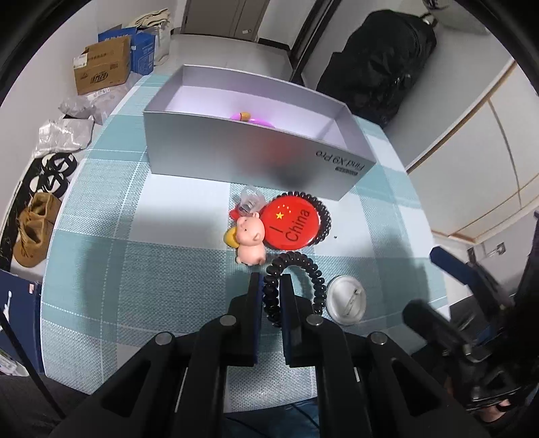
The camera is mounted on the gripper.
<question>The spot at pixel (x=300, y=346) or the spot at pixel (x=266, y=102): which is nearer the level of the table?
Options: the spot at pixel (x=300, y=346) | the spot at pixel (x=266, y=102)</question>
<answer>the spot at pixel (x=266, y=102)</answer>
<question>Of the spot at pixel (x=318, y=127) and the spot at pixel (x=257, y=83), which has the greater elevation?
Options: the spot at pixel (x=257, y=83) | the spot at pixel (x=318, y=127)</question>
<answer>the spot at pixel (x=257, y=83)</answer>
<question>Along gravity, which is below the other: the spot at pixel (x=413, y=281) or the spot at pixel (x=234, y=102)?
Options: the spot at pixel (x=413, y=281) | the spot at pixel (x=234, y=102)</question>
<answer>the spot at pixel (x=413, y=281)</answer>
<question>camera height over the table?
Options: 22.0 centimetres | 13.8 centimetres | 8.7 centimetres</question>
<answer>13.8 centimetres</answer>
